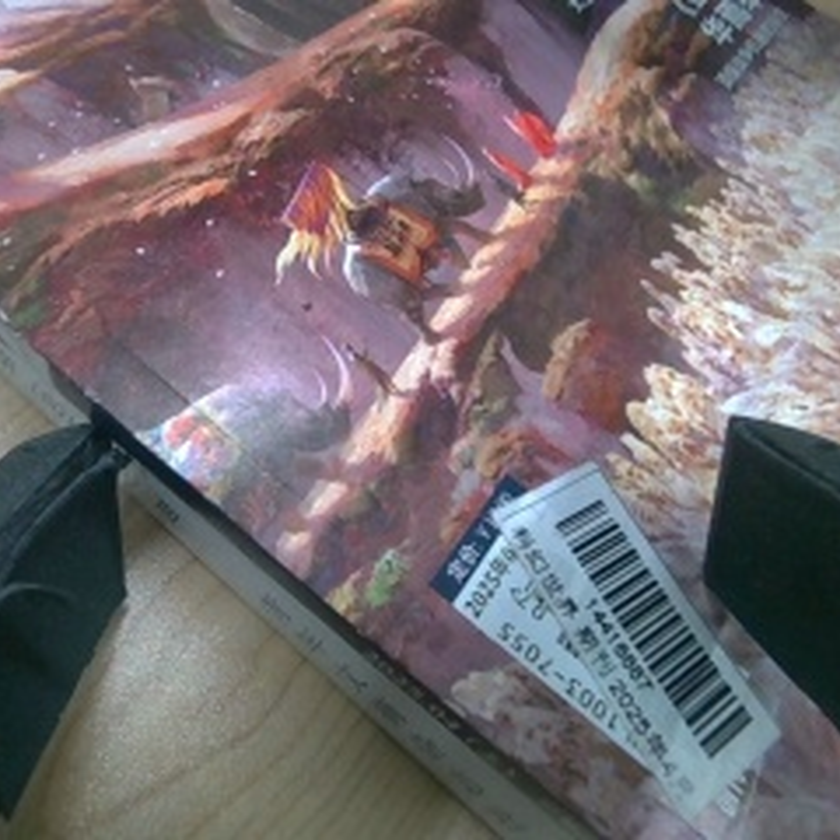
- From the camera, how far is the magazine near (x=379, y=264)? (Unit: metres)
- About 0.101 m.
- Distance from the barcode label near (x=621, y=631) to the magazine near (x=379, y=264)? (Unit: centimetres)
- About 5.4 cm apart.
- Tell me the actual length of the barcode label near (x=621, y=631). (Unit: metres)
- About 0.038 m, I think.
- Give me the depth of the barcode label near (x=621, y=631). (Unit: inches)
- Approximately 3.4 in.
